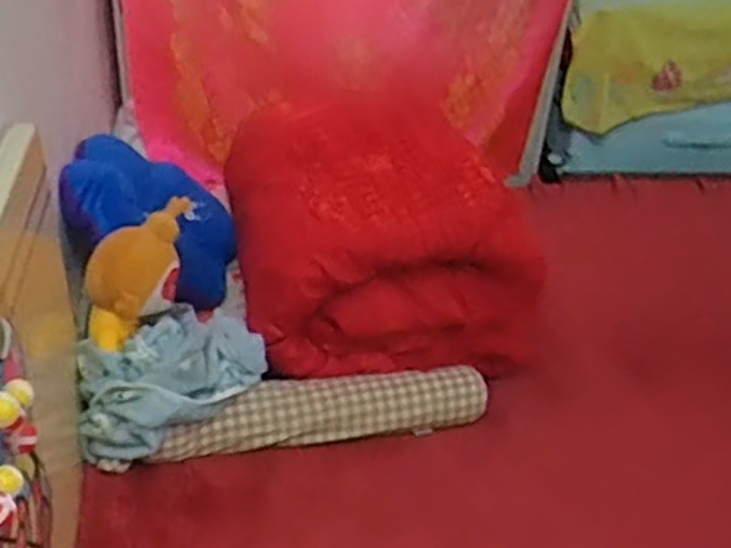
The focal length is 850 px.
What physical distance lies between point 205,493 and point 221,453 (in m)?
0.07

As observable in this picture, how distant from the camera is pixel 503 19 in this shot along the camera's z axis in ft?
6.54

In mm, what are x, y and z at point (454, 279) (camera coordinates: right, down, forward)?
(135, 8, 1298)

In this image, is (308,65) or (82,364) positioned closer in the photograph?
(82,364)

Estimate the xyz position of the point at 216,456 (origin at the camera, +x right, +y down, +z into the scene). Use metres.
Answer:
(-0.220, 0.269, 1.246)

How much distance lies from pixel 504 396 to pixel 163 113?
38.85 inches

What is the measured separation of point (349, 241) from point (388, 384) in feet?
0.82

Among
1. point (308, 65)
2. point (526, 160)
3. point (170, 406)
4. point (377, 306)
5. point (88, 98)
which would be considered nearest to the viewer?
point (170, 406)

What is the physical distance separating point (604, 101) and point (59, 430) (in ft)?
4.88

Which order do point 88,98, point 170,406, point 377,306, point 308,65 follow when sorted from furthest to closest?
point 308,65 > point 88,98 > point 377,306 > point 170,406

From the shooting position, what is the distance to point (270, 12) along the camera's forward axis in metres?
1.87

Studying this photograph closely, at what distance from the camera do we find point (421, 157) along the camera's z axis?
1.41 metres

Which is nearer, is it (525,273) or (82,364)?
(82,364)

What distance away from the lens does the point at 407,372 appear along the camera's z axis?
1.36 m

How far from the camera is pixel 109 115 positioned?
6.155ft

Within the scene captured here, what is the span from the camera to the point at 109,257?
3.940 feet

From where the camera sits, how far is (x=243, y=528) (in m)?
1.15

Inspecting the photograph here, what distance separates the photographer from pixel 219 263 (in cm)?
146.9

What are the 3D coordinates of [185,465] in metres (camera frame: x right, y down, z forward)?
(-0.262, 0.278, 1.226)

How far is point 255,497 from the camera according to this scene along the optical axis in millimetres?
1189

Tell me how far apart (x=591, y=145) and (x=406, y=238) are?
1.11 metres

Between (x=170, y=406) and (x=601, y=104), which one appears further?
(x=601, y=104)

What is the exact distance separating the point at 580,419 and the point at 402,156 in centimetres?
56.7
